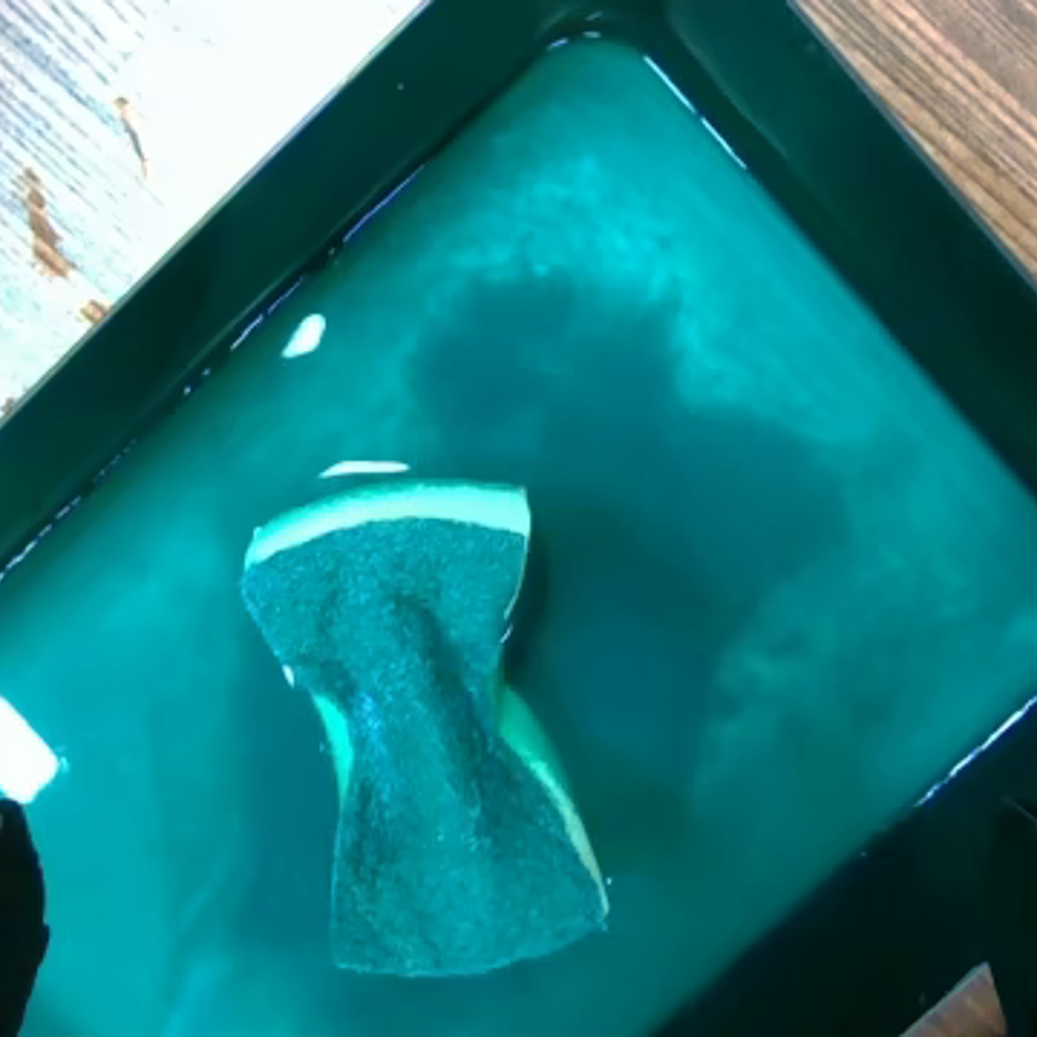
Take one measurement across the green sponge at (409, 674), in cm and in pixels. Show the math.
Physical size: about 9.3 cm
Edges: (373, 489), (469, 972)
Apparent size = sqrt((469 - 373)^2 + (972 - 489)^2) = 492 px
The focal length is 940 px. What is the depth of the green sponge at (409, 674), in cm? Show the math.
Depth = focal length * physical size / apparent size = 940 * 9.3 / 492 = 17.8 cm
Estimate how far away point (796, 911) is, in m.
0.20
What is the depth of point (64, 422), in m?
0.17
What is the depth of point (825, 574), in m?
0.20
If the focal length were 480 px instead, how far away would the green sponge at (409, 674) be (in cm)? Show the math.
Depth = focal length * physical size / apparent size = 480 * 9.3 / 492 = 9.1 cm
